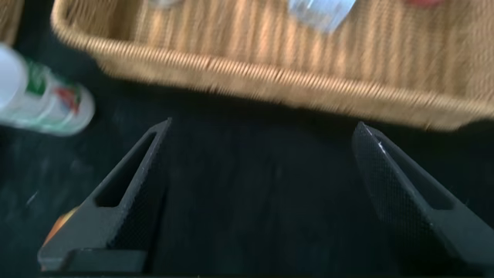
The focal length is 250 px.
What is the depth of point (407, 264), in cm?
8.4
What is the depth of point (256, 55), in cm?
26.5
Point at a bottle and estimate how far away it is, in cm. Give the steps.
Location: (47, 103)
Edges: (21, 128), (50, 72)
Size in pixels = sqrt((50 - 21)^2 + (128 - 72)^2) = 63 px
Actual size ≈ 5.1 cm
Distance from the camera = focal length * actual size / size in pixels = 250 * 5.1 / 63 = 20.2 cm
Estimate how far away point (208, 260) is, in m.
0.243
